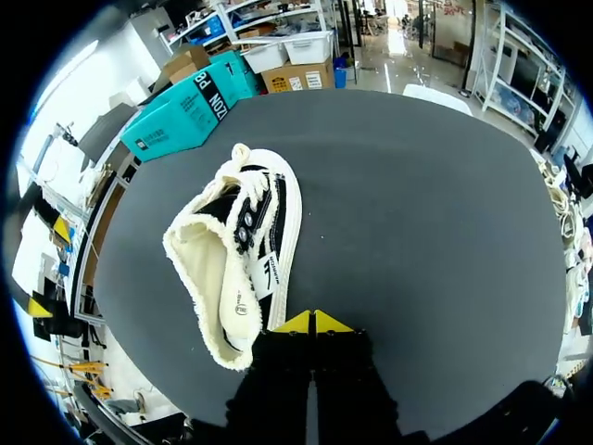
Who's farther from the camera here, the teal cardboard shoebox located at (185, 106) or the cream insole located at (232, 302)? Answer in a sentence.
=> Ranking the teal cardboard shoebox located at (185, 106) and the cream insole located at (232, 302) by depth, the farther comes out as the teal cardboard shoebox.
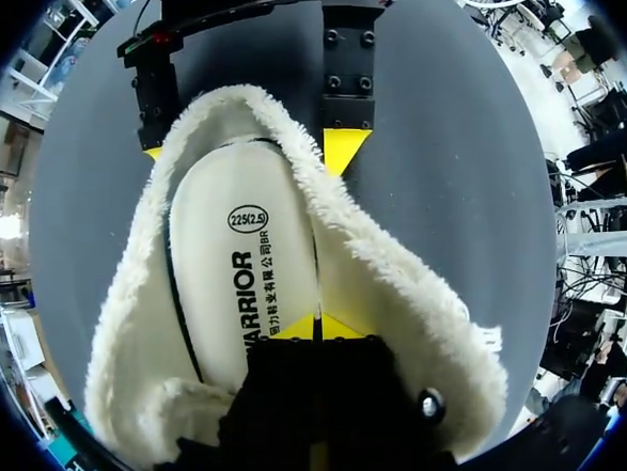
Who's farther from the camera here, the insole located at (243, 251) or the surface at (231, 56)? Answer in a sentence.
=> Ranking the insole located at (243, 251) and the surface at (231, 56) by depth, the farther comes out as the surface at (231, 56).
